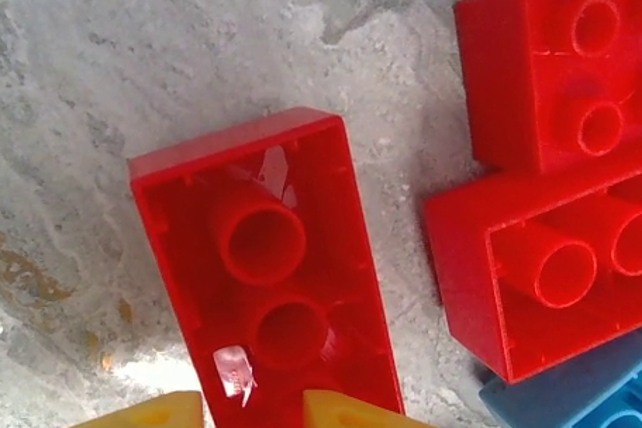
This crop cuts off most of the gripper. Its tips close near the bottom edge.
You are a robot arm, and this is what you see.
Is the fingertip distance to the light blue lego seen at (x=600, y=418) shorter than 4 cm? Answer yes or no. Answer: no
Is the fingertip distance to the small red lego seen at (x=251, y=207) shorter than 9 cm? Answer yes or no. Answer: yes
